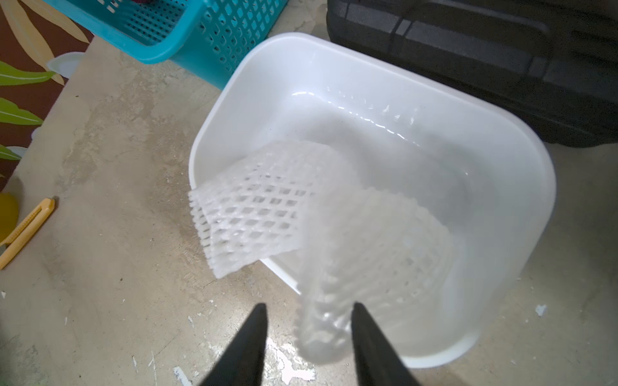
Prompt: Can you see if the blue basket located at (202, 34) is left of the fingertips? Reply YES or NO.
Response: YES

Prompt: How much does the wrist need to advance for the fingertips to be even with the blue basket located at (202, 34), in millimetres? Digits only.
Response: 167

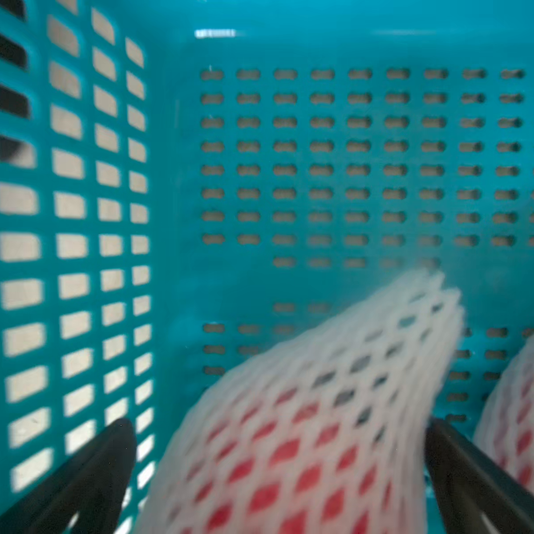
Prompt: Can you see if the teal basket located at (141, 180) is left of the fingertips? Reply YES or NO.
Response: YES

Prompt: How much does the wrist need to advance for the fingertips to be even with the teal basket located at (141, 180), in millimetres? Digits only.
Response: 49

